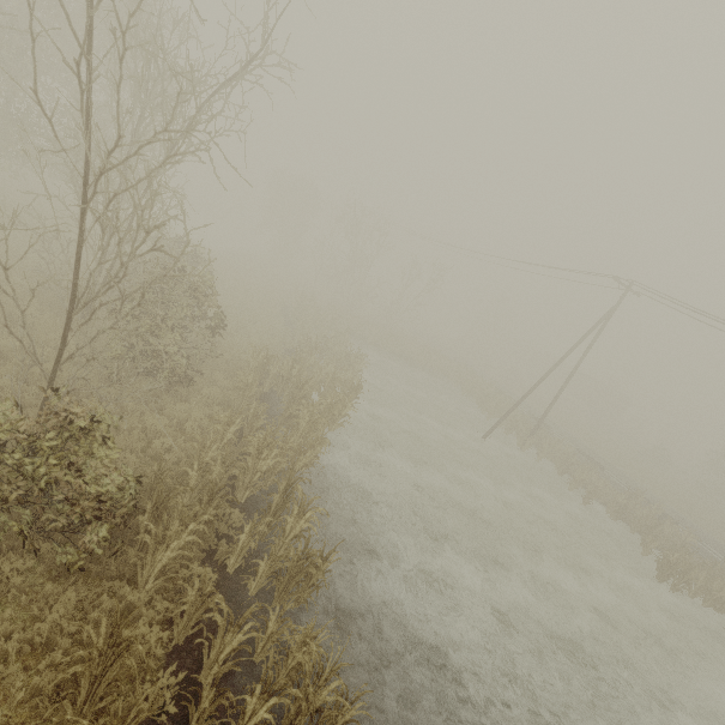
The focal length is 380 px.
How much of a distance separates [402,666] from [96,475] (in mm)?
6982

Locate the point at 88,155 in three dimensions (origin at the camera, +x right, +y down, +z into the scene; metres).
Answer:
(-3.97, -3.01, 5.53)

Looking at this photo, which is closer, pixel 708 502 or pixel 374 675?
pixel 374 675

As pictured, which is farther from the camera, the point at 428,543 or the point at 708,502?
the point at 708,502

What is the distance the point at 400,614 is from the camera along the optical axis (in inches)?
362

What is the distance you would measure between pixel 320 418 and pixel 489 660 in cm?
754

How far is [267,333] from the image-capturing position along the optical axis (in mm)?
21845

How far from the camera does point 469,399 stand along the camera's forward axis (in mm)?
32522

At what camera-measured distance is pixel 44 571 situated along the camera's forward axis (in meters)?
6.37

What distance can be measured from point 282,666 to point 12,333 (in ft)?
24.0

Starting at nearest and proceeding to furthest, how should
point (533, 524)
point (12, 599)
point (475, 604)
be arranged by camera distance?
point (12, 599)
point (475, 604)
point (533, 524)

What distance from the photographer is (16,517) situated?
22.5ft

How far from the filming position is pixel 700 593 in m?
17.3

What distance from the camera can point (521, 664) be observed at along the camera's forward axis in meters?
9.65

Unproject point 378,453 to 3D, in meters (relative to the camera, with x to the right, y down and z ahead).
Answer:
(0.65, 3.78, 16.07)

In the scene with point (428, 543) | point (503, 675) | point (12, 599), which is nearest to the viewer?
point (12, 599)

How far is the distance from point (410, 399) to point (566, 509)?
10457 millimetres

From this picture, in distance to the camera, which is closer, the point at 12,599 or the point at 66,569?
the point at 12,599

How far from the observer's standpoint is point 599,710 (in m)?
9.56

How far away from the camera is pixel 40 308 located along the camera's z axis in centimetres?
1291

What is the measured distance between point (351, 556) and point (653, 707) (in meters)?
9.29
